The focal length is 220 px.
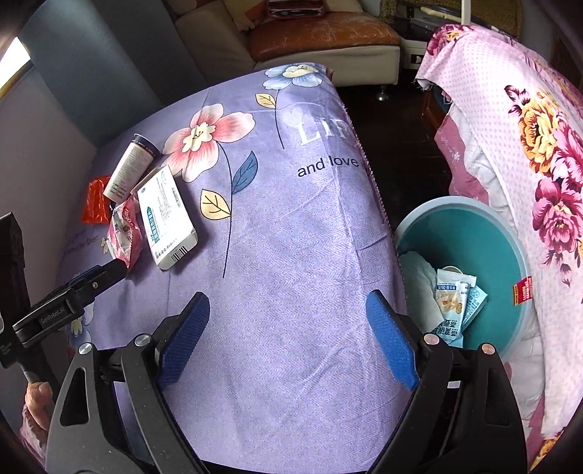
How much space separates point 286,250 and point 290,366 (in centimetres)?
9.9

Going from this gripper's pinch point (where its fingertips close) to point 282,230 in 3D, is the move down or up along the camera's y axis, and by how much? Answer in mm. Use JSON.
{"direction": "up", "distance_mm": 41}

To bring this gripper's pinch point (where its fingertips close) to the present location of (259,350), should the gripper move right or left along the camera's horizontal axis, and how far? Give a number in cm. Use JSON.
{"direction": "left", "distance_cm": 2.5}

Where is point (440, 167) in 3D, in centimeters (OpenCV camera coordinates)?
(62.1, -27.5, 73.1)

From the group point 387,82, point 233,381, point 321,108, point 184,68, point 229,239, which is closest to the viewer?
point 233,381

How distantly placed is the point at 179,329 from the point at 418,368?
94 mm

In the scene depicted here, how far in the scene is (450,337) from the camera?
0.727 feet

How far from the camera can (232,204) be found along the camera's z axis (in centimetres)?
23.1

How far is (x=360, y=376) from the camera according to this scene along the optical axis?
0.141 m

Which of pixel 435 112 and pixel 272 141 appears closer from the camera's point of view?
pixel 272 141

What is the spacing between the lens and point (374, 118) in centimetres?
90.2

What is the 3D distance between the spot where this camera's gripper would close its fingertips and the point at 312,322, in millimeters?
54

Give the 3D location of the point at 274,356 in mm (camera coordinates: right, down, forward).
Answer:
(-11, 98, 162)

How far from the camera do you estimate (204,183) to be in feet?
0.820

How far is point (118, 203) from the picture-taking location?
271 millimetres

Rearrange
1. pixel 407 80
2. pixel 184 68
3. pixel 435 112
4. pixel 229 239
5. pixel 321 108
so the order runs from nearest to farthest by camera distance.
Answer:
1. pixel 229 239
2. pixel 321 108
3. pixel 435 112
4. pixel 184 68
5. pixel 407 80

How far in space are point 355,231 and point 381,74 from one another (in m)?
0.965

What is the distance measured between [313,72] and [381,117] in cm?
76.8

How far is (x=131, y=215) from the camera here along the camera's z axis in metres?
0.244

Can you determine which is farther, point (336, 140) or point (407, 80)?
point (407, 80)

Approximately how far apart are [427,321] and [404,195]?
2.010ft

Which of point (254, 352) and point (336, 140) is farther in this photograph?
point (336, 140)

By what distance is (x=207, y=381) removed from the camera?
16.4 cm

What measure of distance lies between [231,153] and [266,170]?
6.3cm

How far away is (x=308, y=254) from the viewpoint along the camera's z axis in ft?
0.628

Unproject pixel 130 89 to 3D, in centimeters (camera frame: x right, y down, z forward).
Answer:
(-40.8, -37.7, 38.2)

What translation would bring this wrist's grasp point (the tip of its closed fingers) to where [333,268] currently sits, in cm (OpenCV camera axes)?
(3.6, -0.9, 5.0)
